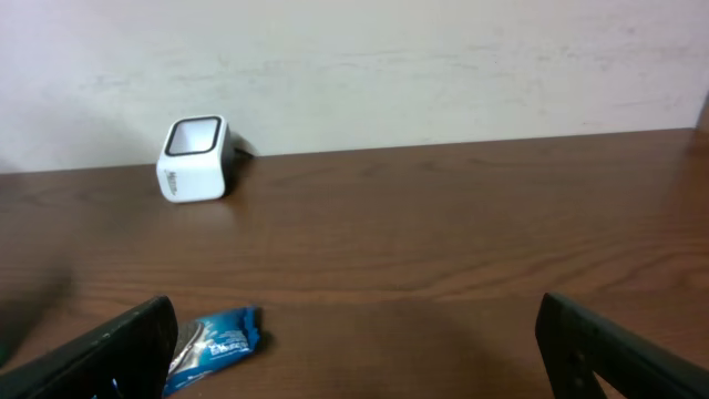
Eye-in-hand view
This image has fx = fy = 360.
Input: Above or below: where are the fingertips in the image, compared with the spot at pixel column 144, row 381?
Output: above
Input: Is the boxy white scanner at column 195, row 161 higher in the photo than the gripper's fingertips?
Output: yes
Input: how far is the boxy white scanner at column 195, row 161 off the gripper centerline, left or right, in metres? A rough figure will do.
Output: left: 0.21 m
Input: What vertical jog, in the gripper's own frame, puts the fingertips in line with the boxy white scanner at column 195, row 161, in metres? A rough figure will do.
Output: down: 0.08 m
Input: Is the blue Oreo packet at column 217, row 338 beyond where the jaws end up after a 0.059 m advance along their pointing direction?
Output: yes
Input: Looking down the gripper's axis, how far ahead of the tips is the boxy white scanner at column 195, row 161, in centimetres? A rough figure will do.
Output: around 38 cm
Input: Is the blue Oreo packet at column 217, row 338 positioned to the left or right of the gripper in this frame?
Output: left
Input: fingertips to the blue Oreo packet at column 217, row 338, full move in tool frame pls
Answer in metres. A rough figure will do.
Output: left: 0.10 m, then down: 0.13 m, then forward: 0.13 m
